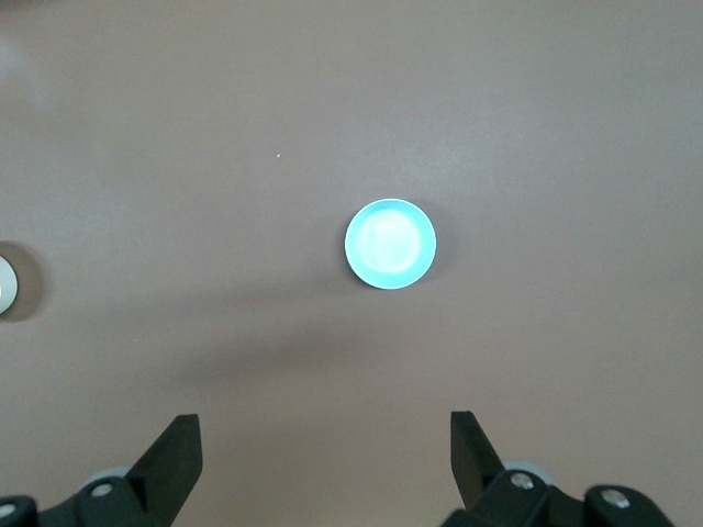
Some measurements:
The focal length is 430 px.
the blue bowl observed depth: 0.59 m
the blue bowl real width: 0.12 m
